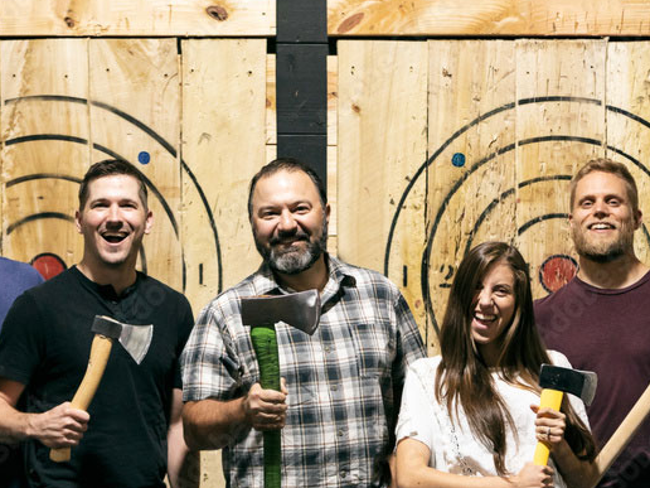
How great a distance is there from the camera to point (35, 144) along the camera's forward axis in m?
3.81

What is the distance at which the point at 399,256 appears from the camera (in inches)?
152

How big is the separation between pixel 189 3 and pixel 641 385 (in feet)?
6.88

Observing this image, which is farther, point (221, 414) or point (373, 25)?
point (373, 25)

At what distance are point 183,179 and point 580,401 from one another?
5.76 ft

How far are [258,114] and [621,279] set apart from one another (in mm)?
1446

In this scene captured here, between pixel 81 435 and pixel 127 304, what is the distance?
42cm

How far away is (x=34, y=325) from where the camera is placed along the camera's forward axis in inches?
114

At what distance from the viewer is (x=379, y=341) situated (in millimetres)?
2855

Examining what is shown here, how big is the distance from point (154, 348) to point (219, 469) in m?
0.95

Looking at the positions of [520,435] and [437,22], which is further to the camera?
[437,22]

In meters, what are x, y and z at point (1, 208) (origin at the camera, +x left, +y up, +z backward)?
(1.20, 0.13, -3.79)

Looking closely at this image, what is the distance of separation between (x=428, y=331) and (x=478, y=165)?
648mm

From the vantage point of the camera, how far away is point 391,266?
152 inches

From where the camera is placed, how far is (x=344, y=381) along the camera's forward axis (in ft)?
9.18

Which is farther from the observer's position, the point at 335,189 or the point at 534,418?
the point at 335,189

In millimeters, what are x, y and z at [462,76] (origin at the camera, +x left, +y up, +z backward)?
(-515, 626, -3860)

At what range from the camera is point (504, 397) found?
107 inches

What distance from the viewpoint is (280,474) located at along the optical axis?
270 cm

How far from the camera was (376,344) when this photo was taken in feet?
9.34

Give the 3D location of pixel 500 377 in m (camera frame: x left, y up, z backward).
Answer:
(-0.47, -0.36, -2.75)
